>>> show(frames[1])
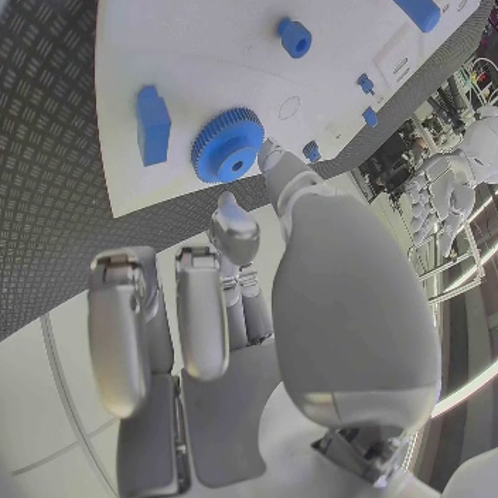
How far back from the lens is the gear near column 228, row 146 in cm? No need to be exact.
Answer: 13cm
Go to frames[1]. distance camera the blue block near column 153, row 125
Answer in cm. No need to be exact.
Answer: 7cm
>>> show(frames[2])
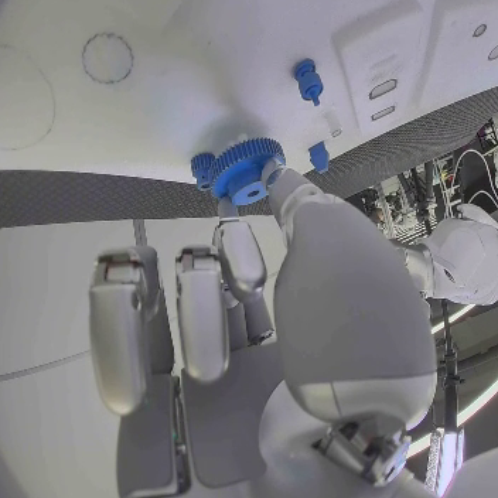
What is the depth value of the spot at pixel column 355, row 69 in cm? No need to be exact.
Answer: 8cm
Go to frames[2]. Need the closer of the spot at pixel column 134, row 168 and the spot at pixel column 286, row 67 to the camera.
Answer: the spot at pixel column 286, row 67
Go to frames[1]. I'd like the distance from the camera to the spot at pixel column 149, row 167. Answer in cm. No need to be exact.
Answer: 12cm
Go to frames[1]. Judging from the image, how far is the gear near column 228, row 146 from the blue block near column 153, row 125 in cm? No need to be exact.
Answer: 7cm
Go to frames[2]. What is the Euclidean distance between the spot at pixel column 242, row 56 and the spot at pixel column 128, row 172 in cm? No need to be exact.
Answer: 12cm
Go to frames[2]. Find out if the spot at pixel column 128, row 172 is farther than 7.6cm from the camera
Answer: yes
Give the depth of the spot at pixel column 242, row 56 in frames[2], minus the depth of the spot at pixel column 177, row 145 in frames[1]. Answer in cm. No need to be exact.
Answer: -4cm
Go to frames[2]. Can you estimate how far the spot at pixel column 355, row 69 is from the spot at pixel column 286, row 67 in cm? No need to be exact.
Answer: 5cm
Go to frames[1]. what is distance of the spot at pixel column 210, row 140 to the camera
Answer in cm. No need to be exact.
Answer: 12cm
